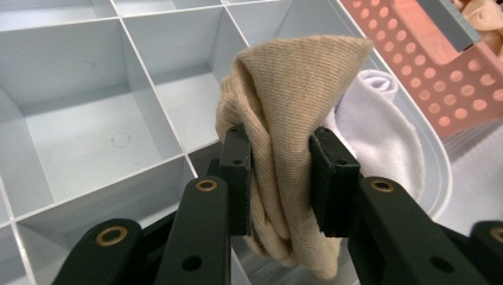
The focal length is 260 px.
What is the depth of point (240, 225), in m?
0.080
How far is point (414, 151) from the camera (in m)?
0.118
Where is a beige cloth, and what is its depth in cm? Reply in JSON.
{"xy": [287, 82], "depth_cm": 8.0}
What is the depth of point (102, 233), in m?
0.057
